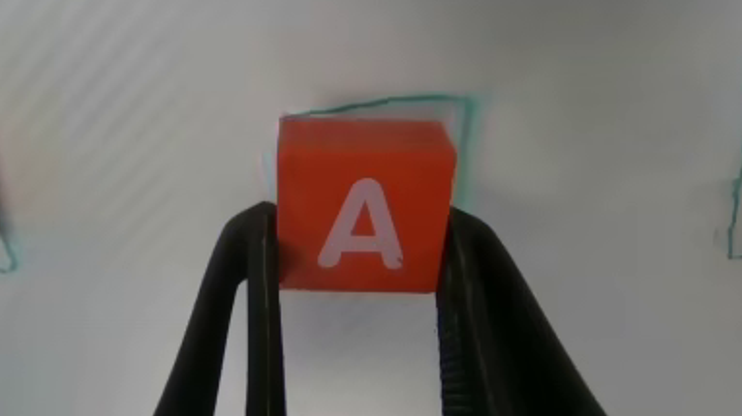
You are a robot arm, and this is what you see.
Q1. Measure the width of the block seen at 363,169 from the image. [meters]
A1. Around 0.031 meters, I'd say.

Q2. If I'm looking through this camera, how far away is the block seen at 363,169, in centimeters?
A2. 11.4 centimeters or so.

